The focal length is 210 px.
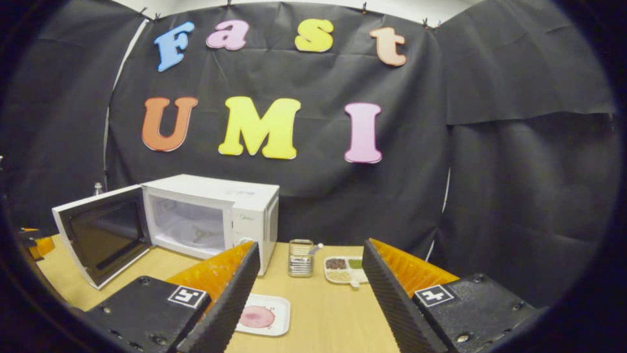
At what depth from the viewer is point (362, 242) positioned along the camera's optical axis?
0.851 m

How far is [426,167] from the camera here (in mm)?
815

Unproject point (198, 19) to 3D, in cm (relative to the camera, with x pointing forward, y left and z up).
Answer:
(65.0, 59.0, 90.6)

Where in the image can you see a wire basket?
(300,257)

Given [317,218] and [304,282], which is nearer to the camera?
[304,282]

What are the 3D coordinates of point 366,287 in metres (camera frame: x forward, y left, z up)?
(0.510, -0.155, -0.363)

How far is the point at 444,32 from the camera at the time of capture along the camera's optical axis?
0.681 m

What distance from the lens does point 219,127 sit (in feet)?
2.593

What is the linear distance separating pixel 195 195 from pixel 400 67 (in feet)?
3.309

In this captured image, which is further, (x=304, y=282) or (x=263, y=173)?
(x=263, y=173)

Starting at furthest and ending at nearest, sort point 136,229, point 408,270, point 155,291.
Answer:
1. point 136,229
2. point 408,270
3. point 155,291

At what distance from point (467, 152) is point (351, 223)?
0.600 m

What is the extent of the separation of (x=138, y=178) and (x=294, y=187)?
804 mm

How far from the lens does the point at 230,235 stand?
515 millimetres

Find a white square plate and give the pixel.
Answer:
[265,316]

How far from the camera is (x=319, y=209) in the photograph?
32.80 inches

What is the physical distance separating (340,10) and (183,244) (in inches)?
53.62

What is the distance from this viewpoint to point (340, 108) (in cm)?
80.6

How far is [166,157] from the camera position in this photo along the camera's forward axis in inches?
30.65

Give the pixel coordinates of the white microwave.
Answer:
(210, 216)
